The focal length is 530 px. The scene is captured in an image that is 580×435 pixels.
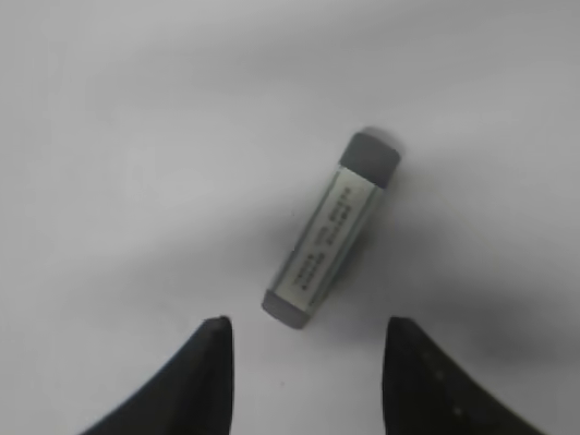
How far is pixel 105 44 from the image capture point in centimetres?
17.6

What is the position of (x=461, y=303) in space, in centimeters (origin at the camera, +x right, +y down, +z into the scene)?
(5.1, 2.5, 15.9)

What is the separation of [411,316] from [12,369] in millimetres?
145

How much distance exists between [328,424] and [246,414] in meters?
0.027

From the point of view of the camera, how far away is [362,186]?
14.8 cm

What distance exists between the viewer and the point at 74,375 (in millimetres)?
193

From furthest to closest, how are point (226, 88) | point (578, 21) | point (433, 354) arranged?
point (226, 88), point (578, 21), point (433, 354)

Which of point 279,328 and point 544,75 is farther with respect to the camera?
point 279,328

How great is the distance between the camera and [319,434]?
0.571ft

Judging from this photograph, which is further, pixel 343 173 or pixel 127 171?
pixel 127 171

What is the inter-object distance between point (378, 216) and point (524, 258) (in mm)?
43

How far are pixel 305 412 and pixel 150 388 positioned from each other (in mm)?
98

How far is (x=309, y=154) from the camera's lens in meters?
0.164

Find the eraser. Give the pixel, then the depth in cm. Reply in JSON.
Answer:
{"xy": [331, 228], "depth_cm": 15.2}

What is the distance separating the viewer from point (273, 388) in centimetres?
17.6

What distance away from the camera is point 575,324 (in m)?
0.152

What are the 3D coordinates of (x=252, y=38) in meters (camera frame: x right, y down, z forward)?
(-0.012, -0.055, 0.164)

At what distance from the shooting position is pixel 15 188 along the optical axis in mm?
190
